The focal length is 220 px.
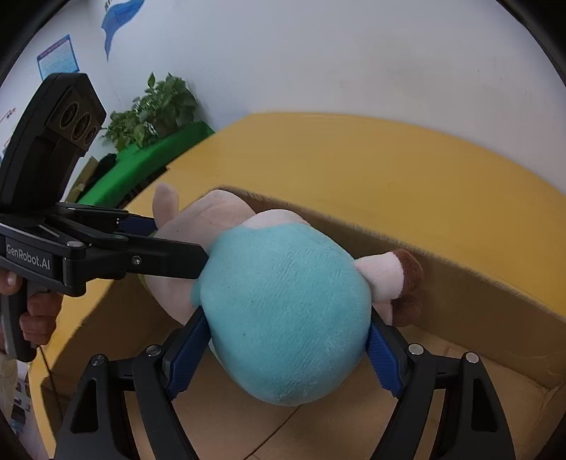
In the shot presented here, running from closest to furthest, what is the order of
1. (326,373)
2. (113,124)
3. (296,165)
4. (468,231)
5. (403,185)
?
(326,373) < (468,231) < (403,185) < (296,165) < (113,124)

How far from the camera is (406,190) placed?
25.1cm

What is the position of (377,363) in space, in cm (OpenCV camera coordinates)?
(3.9, 4.8, 7.3)

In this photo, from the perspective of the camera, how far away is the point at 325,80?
17.77 inches

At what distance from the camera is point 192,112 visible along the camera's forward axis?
32.15 inches

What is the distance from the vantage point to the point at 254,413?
125 mm

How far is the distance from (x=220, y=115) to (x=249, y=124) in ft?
1.075

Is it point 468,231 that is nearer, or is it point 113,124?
point 468,231

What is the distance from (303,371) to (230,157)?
17.65 inches

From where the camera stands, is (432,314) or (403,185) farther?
(403,185)

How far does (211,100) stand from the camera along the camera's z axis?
0.744 m

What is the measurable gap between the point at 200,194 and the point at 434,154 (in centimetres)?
42.8

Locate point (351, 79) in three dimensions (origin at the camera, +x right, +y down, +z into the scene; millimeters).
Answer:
(171, -415, 411)

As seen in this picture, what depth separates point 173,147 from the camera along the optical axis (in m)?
0.836

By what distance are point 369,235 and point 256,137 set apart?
18.39 inches

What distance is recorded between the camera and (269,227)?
0.332 feet

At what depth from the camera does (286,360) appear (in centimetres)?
7.0
